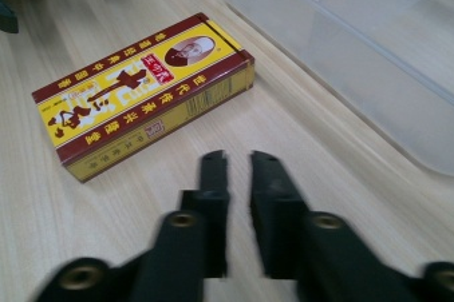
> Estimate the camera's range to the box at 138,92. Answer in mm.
163 mm.
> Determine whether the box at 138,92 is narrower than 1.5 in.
No.
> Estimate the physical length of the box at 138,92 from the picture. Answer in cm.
11.8 cm.
